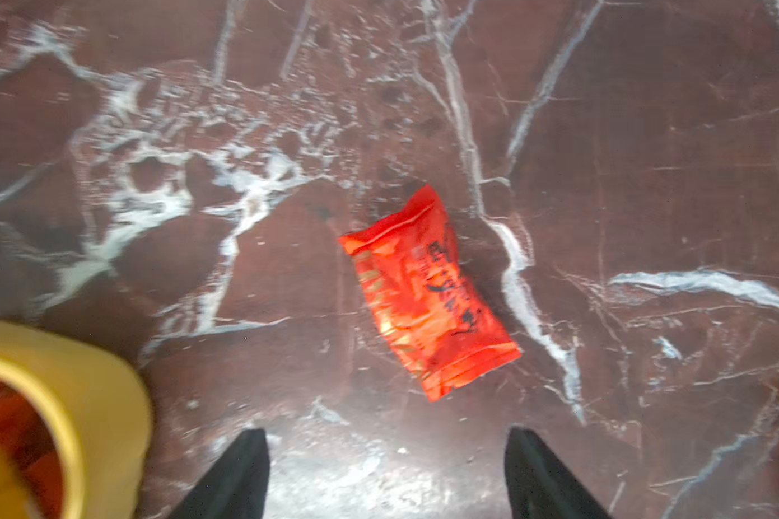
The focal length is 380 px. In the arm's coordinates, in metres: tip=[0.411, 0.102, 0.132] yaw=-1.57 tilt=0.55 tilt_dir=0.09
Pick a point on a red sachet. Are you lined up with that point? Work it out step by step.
Red sachet: at (441, 328)
Going straight down, the gripper lands at: (395, 358)
Gap right in the picture ≈ 0.022 m
Gap up in the picture ≈ 0.015 m
Picture right, in the arm's axes = (cos(yaw), sin(yaw)) = (cos(-1.57), sin(-1.57)) = (0.001, -1.000)
Picture up, in the arm's axes = (-sin(yaw), cos(yaw)) = (1.000, 0.001)
Move = gap right * picture right + gap up * picture up = 0.022 * (0.001, -1.000) + 0.015 * (1.000, 0.001) = (0.015, -0.022) m
New position = tip + move = (0.411, 0.102) + (0.015, -0.022) = (0.426, 0.080) m
Distance to move = sqrt(0.015^2 + (-0.022)^2) = 0.027 m
Lined up (within 0.02 m)? 0.027 >= 0.02, so no
